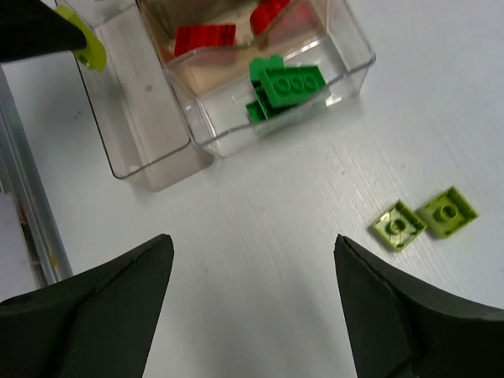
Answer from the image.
Query: If the red lego at 191,37 drifted to the right in the image and the dark green lego at 289,86 didn't move, would the two get closer horizontally?
(A) no (B) yes
Result: B
Query: From the camera's view, which side of the dark green lego at 289,86 faces away from the red lego at 191,37, left or right, so a sideways reach there won't hit the red lego at 191,37?
(A) left (B) right
Result: B
